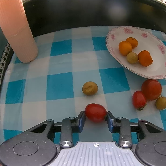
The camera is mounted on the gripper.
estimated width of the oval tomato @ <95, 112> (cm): 3.2
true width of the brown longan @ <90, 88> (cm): 2.8
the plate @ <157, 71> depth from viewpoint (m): 0.208
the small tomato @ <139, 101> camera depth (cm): 16.6
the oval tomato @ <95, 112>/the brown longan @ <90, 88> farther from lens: brown longan
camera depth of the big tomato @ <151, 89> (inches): 6.5
